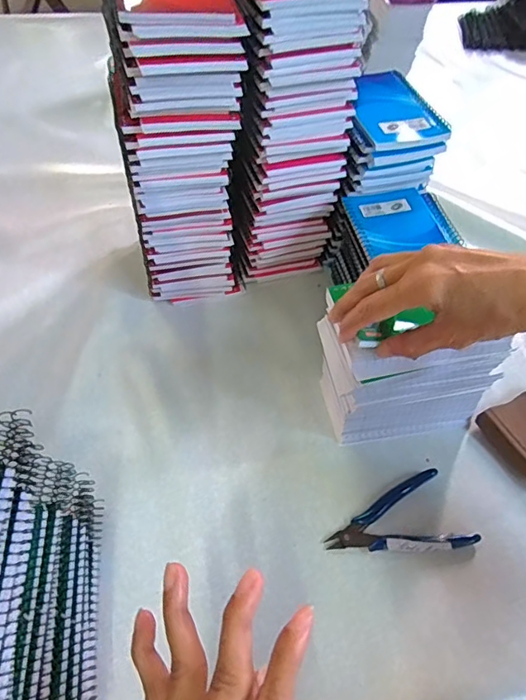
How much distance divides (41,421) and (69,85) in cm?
64.9

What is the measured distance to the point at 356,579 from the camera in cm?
38.8

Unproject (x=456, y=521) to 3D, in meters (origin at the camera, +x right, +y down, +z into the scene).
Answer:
(0.167, 0.148, 0.417)

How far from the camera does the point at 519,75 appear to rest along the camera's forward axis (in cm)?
96.8

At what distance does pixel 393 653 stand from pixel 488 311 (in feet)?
0.844

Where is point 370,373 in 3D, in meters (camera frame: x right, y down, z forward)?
(0.082, 0.018, 0.378)

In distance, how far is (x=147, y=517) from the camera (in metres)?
0.421

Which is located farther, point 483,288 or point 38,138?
point 38,138

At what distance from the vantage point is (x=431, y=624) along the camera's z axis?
1.195 ft

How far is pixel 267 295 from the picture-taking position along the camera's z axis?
1.929 ft

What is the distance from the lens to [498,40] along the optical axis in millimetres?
1028

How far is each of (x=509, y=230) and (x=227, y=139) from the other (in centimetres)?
42.0

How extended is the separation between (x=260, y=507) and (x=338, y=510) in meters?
0.068

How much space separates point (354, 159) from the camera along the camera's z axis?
50.1cm

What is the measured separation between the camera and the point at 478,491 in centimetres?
43.8

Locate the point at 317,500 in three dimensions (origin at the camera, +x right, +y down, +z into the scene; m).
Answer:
(0.049, 0.133, 0.431)

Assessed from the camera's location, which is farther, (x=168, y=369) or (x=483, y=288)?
(x=168, y=369)

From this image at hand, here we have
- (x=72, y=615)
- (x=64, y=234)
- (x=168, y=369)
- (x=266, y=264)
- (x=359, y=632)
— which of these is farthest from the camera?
(x=64, y=234)

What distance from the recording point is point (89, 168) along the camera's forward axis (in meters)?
0.727

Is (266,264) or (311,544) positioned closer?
(311,544)

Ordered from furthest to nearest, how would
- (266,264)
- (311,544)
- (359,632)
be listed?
(266,264), (311,544), (359,632)

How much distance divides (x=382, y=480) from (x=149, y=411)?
0.230 m

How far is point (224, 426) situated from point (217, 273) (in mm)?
181
